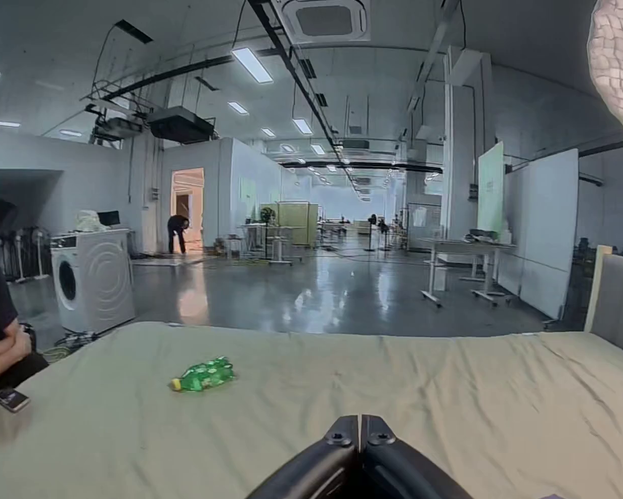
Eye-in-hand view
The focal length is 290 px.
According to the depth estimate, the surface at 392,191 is 7.02 metres from the camera.
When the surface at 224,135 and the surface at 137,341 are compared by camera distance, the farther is the surface at 224,135.
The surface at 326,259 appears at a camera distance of 6.04 metres.
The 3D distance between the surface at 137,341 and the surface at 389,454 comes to 1.07 metres.
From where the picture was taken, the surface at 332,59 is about 5.99 metres away.
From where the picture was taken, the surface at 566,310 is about 1.96 metres away.
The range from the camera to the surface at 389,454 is 0.07 metres.
